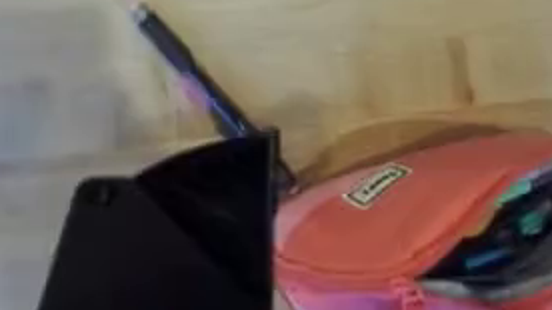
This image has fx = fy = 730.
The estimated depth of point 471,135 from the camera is 48 centimetres.
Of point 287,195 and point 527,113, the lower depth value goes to point 287,195.
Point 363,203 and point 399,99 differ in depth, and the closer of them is point 363,203.
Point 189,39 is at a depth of 39 centimetres.
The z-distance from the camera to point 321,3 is 43 centimetres.
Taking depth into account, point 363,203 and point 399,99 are 9 centimetres apart.
